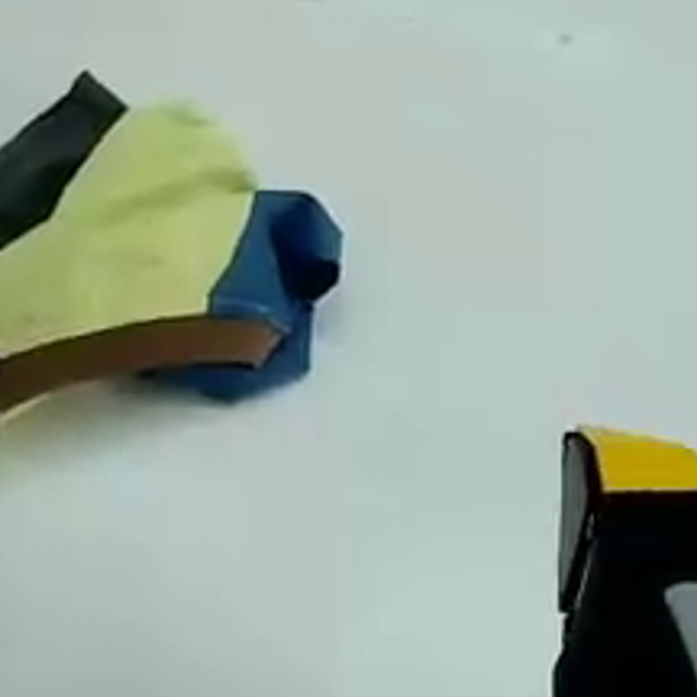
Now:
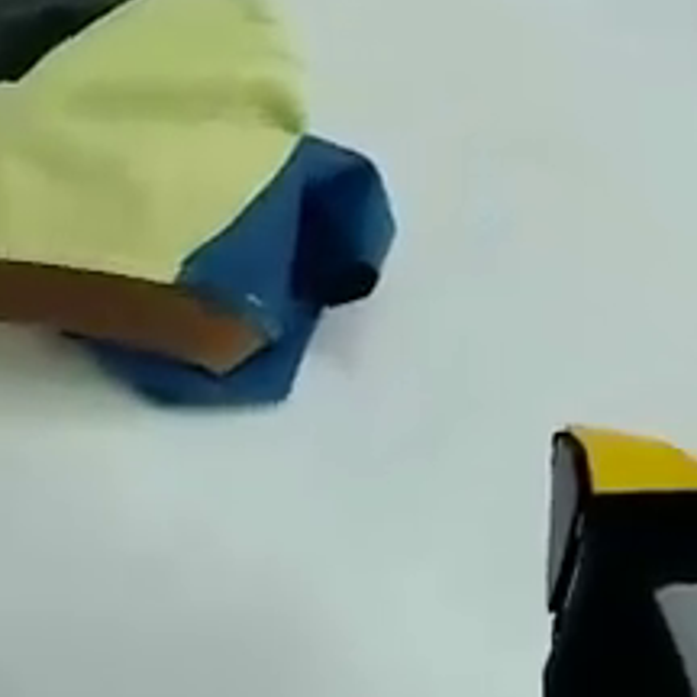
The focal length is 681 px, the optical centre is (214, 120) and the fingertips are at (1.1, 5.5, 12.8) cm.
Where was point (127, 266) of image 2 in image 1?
[174, 310]
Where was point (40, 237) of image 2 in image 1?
[112, 309]
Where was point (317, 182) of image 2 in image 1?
[276, 218]
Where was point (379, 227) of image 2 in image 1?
[329, 235]
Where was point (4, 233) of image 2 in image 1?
[89, 315]
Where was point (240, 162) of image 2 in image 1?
[221, 221]
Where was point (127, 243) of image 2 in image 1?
[169, 295]
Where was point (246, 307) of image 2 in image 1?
[260, 315]
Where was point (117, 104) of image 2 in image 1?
[126, 210]
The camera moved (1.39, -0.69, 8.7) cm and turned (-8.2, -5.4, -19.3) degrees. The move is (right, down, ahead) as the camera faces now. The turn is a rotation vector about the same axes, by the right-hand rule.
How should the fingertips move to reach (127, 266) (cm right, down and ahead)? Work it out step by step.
Match in image 1: (174, 310)
Lens distortion: small
Without the rotation = (174, 310) rotated by (8.2, 5.4, 19.3) degrees = (195, 197)
Parallax in y = 197 − 266 = -69 px
Pixels from centre = 197 − 120 = 77 px
Depth = (focal length × move down − pixels from centre × move ahead) ÷ parallax = (681 × (-0.69) − 77 × 8.7) ÷ (-69) = (-469.89 − 669.9) ÷ (-69) = -1139.79 ÷ (-69) = 16.5 cm
Right of the camera = (x − centre x) × depth ÷ focal length = (127 − 214) × 16.5 ÷ 681 = -2.1 cm
Down from the camera = (y − centre y) × depth ÷ focal length = (266 − 120) × 16.5 ÷ 681 = 3.5 cm
From the fingertips = (right, down, depth) − fingertips = (-2.1, 3.5, 16.5) − (1.1, 5.5, 12.8) = (-3.2, -2.0, 3.7) cm
Is that point where the fingertips would close? no
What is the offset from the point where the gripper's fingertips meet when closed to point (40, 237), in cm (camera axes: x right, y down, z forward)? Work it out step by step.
Match in image 1: (112, 309)
Lens distortion: small
Without the rotation = (112, 309) rotated by (8.2, 5.4, 19.3) degrees = (139, 176)
Parallax in x = 139 − 40 = 99 px
Pixels from centre = 139 − 214 = -75 px
Depth = (focal length × move right − pixels from centre × move ahead) ÷ parallax = (681 × 1.39 − (-75) × 8.7) ÷ 99 = (946.59 − (-652.5)) ÷ 99 = 1599.09 ÷ 99 = 16.2 cm
Right of the camera ≈ -4.3 cm
Down from the camera ≈ 2.9 cm
From the fingertips = (right, down, depth) − fingertips = (-4.3, 2.9, 16.2) − (1.1, 5.5, 12.8) = (-5.4, -2.6, 3.4) cm
Is that point where the fingertips would close? no
